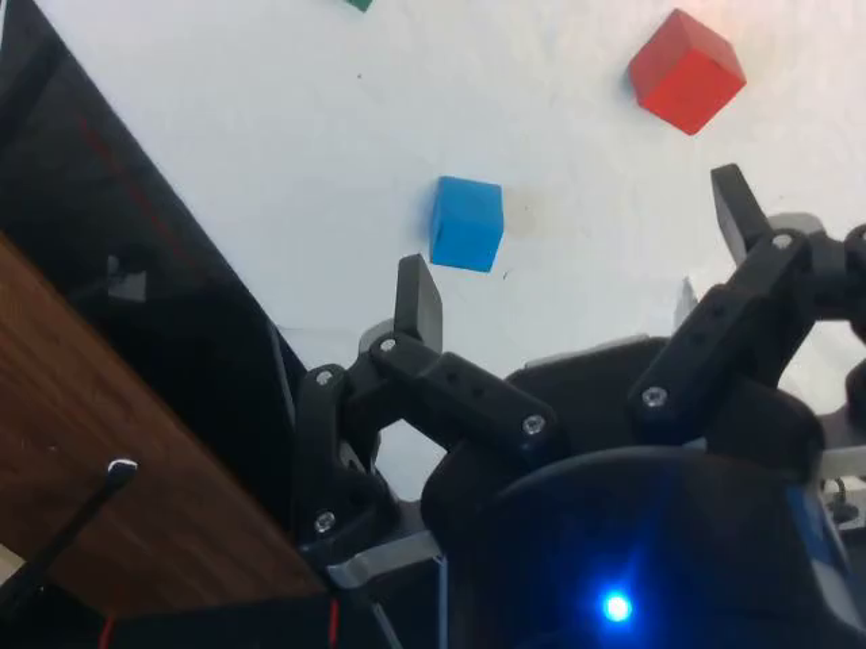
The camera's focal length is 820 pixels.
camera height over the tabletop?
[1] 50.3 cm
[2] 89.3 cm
1
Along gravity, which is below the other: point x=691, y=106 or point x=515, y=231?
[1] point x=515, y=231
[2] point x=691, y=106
1
